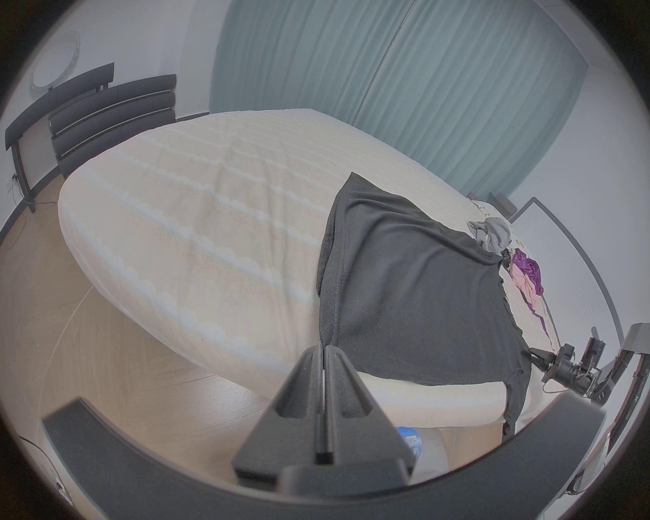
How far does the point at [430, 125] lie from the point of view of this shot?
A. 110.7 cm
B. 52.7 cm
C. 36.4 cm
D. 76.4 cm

A. 110.7 cm

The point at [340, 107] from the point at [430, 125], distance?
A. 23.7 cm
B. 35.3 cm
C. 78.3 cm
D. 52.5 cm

C. 78.3 cm

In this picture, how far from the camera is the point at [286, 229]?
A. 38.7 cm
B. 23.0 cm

B. 23.0 cm

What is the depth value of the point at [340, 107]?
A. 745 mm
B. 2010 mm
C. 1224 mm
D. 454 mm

C. 1224 mm

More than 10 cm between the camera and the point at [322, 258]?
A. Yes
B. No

A. Yes

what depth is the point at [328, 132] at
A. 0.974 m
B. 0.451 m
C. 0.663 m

C. 0.663 m

